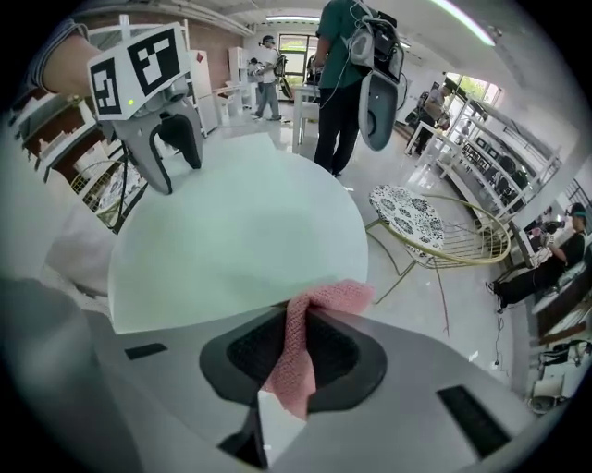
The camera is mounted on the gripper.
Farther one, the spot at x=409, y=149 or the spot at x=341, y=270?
the spot at x=409, y=149
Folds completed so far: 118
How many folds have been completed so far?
118 folds have been completed so far.
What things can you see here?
I can see a gripper holding a pink cloth, another gripper with black-and-white markers, a round table, a wire chair with a patterned cushion, shelves and several people.
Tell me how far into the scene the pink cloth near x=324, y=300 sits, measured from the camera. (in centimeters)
approximately 10.6cm
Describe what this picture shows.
A gripper holds a pink cloth by a pale round table in a bright room, with a second marked gripper across from it and people working in the background.
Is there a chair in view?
Yes, there is.
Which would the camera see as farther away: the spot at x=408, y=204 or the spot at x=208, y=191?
the spot at x=408, y=204
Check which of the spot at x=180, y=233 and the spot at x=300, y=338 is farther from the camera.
the spot at x=180, y=233
